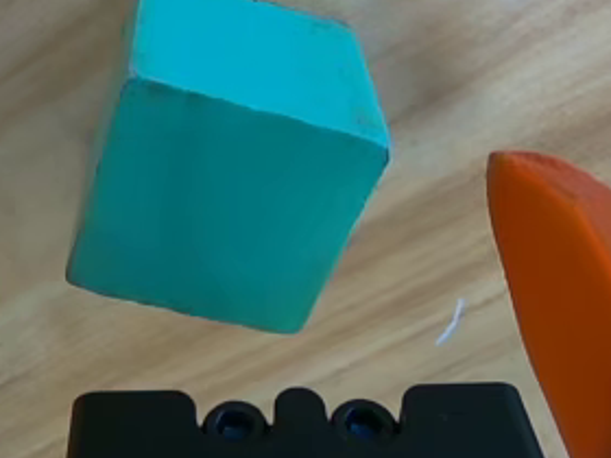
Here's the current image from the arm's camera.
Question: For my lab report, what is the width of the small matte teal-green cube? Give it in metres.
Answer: Approximately 0.040 m.

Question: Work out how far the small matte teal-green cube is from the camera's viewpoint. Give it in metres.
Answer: It's about 0.124 m away.

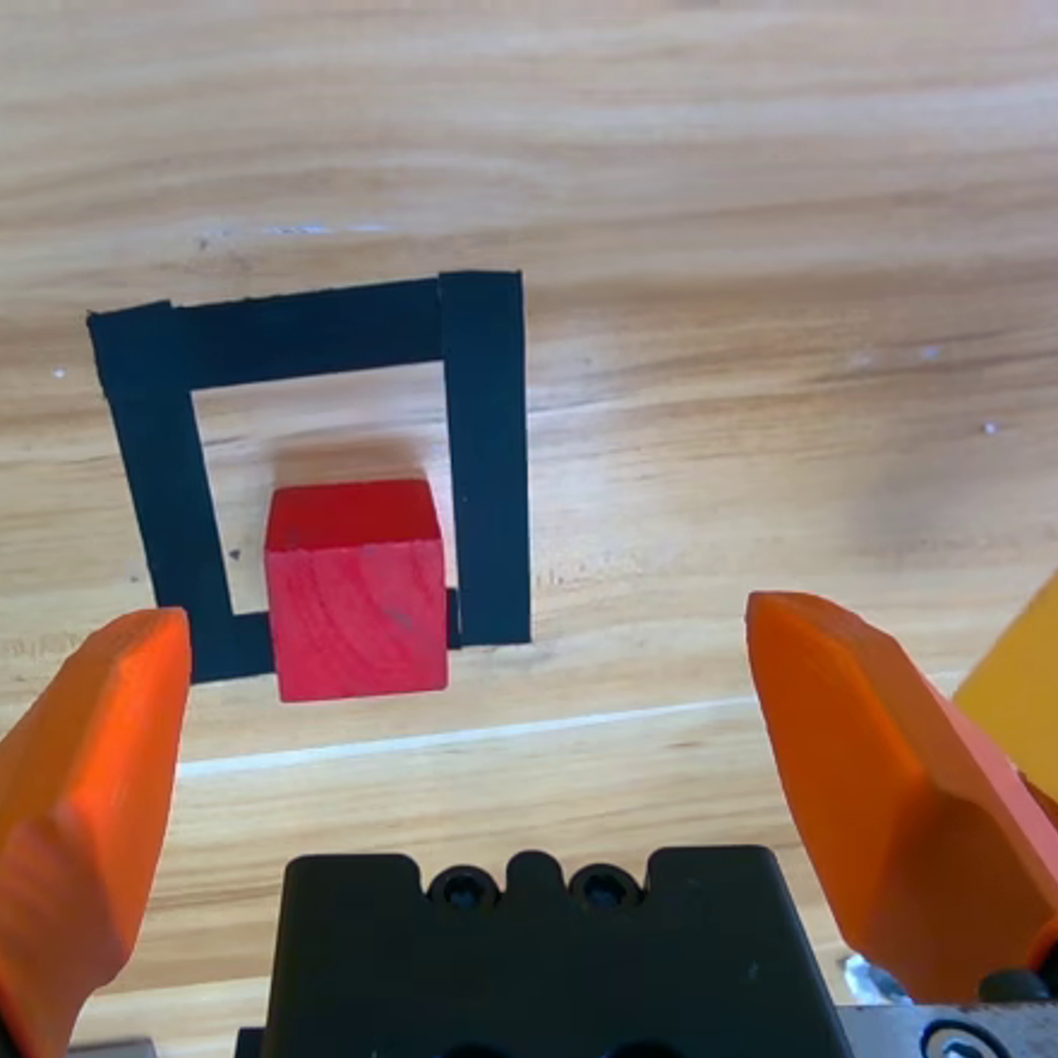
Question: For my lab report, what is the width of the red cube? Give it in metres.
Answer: Approximately 0.038 m.

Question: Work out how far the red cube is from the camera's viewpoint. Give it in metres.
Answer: It's about 0.207 m away.

